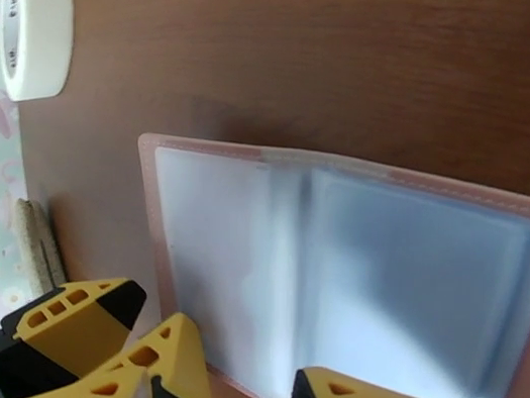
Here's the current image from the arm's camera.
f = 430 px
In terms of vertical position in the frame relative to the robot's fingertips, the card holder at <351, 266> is further up.
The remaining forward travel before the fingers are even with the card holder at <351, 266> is 1.2 inches.
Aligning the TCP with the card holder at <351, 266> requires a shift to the right.
